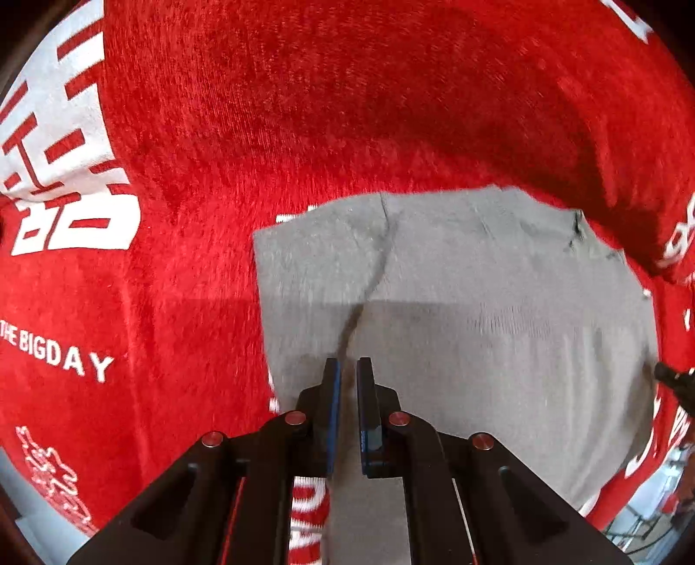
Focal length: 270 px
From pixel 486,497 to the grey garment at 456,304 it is 0.13 m.
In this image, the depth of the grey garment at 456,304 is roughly 0.16 m.
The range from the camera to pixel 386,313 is 0.15 m.
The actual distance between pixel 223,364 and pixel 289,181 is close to 0.14 m.
